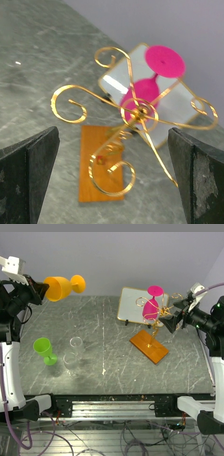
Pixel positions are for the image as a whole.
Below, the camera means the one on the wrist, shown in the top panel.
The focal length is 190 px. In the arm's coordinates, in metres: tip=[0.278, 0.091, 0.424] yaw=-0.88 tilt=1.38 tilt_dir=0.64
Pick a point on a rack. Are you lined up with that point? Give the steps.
Rack: at (141, 112)
Going straight down, the gripper lands at: (81, 184)
Offset right in the picture ≈ 0.058 m
Offset up in the picture ≈ 0.069 m
Picture right, in the arm's axes = (cos(yaw), sin(yaw)) = (cos(-0.88), sin(-0.88)) = (0.637, -0.771)
Picture up, in the arm's axes = (-sin(yaw), cos(yaw)) = (0.771, 0.637)
Move = offset right × picture right + offset up × picture up = 0.058 × (0.637, -0.771) + 0.069 × (0.771, 0.637) = (0.090, -0.001) m
Goal = tip + move = (0.278, 0.091) + (0.090, -0.001) = (0.368, 0.090) m
Length of the move = √(0.090² + (-0.001)²) = 0.090 m
Lined up (within 0.02 m)? 0.090 ≥ 0.02, so no
